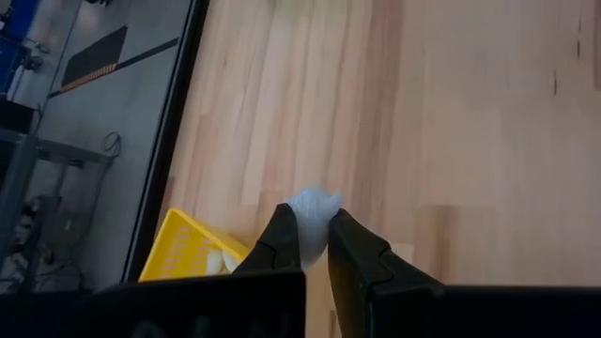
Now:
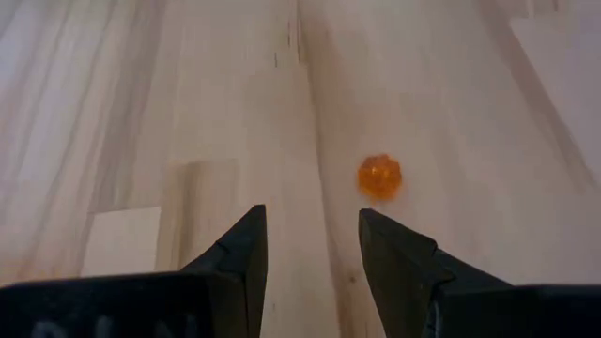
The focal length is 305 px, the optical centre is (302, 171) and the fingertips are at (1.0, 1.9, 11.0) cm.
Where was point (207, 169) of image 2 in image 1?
[461, 214]
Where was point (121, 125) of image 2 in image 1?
[369, 154]
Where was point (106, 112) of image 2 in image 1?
[354, 137]
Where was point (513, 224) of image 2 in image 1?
out of view
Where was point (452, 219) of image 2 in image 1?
out of view
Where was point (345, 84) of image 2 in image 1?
out of view
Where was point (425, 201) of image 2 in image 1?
out of view
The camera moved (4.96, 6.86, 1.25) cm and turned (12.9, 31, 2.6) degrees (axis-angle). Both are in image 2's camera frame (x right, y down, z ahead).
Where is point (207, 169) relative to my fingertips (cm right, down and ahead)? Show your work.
Match in image 1: (461, 214)
Lens distortion: small
With the camera's turn undone = (461, 214) rotated by (-12.9, -31, -2.6) degrees = (289, 276)
Parallax in y = 276 - 169 = 107 px
Pixels from centre = 276 - 171 = 105 px
Depth = (focal length * move down - pixels from centre * move ahead) / parallax = (305 * 6.86 - 105 * 1.25) / 107 = (2092.3 - 131.25) / 107 = 1961.05 / 107 = 18.3 cm
Right of the camera = (x - centre x) * depth / focal length = (207 - 302) * 18.3 / 305 = -5.7 cm
Down from the camera = (y - centre y) * depth / focal length = (169 - 171) * 18.3 / 305 = -0.1 cm
Offset = (right, down, depth) - fingertips = (-5.7, -0.1, 18.3) - (1.0, 1.9, 11.0) = (-6.7, -2.0, 7.3) cm
Between the fingers? no
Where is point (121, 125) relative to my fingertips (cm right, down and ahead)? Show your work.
Match in image 1: (369, 154)
Lens distortion: small
With the camera's turn undone = (369, 154) rotated by (-12.9, -31, -2.6) degrees = (199, 226)
Parallax in y = 226 - 125 = 101 px
Pixels from centre = 226 - 171 = 55 px
Depth = (focal length * move down - pixels from centre * move ahead) / parallax = (305 * 6.86 - 55 * 1.25) / 101 = (2092.3 - 68.75) / 101 = 2023.55 / 101 = 20.0 cm
Right of the camera ~ -12.0 cm
Down from the camera ~ -3.1 cm
Offset = (right, down, depth) - fingertips = (-12.0, -3.1, 20.0) - (1.0, 1.9, 11.0) = (-13.0, -5.0, 9.0) cm
Between the fingers? no
